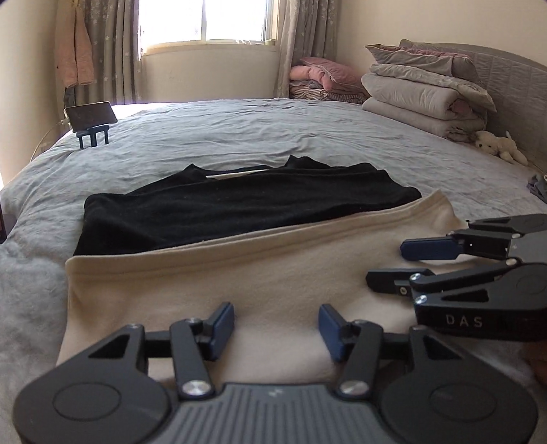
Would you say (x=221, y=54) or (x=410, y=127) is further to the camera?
(x=221, y=54)

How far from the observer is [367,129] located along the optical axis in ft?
2.623

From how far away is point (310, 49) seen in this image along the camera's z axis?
7.452ft

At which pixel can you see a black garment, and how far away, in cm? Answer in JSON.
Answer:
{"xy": [242, 208], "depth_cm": 25.8}

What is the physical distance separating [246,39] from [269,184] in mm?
2652

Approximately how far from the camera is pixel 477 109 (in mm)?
1014

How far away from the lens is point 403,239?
8.90 inches

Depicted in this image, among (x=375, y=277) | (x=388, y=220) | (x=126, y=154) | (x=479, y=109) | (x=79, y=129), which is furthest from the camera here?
(x=479, y=109)

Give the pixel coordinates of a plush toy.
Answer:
(499, 145)

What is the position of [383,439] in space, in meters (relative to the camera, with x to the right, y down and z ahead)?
(0.023, 0.044, 0.038)

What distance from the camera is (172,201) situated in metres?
0.262

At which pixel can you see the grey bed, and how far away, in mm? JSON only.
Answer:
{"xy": [242, 136], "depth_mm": 582}

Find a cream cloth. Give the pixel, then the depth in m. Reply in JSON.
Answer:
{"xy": [242, 273], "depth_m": 0.173}

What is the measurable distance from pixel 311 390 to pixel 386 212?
0.226 metres

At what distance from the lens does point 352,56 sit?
2266 mm

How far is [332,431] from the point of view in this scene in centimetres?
4.2

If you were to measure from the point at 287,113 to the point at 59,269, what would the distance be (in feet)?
3.118

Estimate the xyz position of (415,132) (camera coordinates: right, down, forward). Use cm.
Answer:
(58.4, -38.3, 96.5)

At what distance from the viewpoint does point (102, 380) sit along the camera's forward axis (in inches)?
2.03

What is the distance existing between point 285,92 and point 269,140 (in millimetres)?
2096

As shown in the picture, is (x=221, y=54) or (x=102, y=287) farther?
(x=221, y=54)
